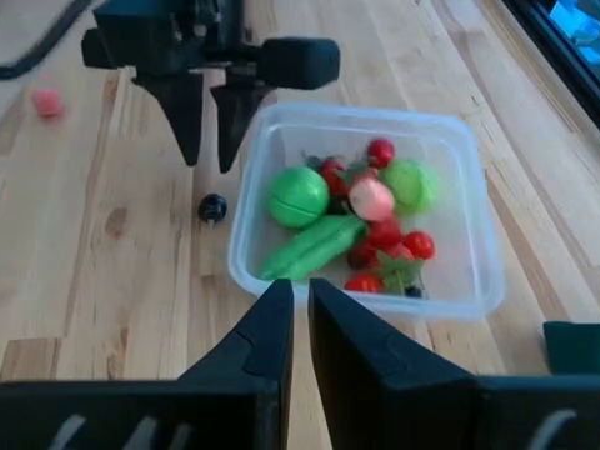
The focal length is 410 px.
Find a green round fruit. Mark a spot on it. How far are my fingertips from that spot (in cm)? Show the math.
Where the fingertips would meet: pixel (298, 296), depth ≈ 10.9 cm
Green round fruit: pixel (298, 191), depth ≈ 35.0 cm
Forward = object depth - fingertip depth = 35.0 - 10.9 = 24.1 cm
Right of the fingertips ≈ 2.3 cm
Down from the fingertips ≈ -4.9 cm
Total distance = √(forward² + right² + down²) = √(24.1² + 2.3² + (-4.9)²) = 24.7 cm
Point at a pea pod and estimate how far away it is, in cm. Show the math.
Position in the image: (328, 238)
Edge pixels: (266, 279), (359, 217)
Size in pixels = √((359 - 266)² + (279 - 217)²) = 112 px
Actual size ≈ 9.7 cm
Depth = focal length · actual size / size in pixels = 410 · 9.7 / 112 = 35.5 cm
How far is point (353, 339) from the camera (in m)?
0.07
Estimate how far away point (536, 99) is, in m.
0.48
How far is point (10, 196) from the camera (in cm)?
40.8
